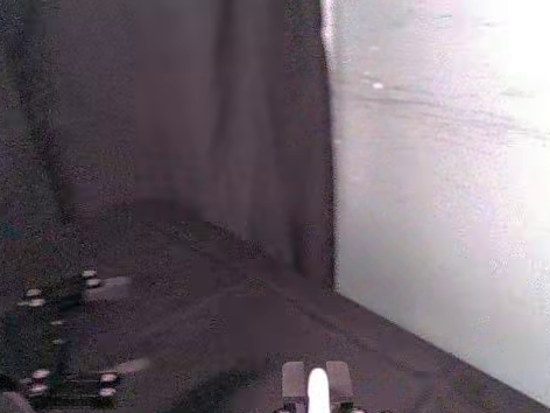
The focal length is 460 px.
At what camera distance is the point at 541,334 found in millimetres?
695

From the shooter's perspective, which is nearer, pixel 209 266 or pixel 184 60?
pixel 209 266

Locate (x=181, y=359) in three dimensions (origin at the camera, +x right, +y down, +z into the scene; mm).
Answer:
(-95, 156, 469)

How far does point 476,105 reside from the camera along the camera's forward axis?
65.7 centimetres

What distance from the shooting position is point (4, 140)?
680mm

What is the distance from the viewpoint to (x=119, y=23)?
0.705m

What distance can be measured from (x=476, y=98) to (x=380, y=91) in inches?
6.62

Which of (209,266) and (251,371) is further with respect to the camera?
(209,266)

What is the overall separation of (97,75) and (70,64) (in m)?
0.041

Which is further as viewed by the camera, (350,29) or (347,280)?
(347,280)

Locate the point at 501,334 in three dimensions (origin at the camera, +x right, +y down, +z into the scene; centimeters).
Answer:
(37.5, 21.1, 74.8)

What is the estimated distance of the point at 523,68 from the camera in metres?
0.592

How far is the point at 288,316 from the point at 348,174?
43.5 centimetres

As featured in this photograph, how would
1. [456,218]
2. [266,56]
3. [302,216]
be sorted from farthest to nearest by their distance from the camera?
[302,216], [266,56], [456,218]

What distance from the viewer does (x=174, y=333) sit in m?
0.506

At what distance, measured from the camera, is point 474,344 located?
2.609 ft

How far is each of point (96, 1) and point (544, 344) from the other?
85.7cm

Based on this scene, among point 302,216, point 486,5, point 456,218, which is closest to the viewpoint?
point 486,5

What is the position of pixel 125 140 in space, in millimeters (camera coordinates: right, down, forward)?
(-254, -112, 783)

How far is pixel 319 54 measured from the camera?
79.3cm

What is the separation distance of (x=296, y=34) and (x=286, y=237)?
0.395m

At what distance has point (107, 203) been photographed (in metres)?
0.811

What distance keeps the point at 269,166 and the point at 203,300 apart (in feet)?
1.287
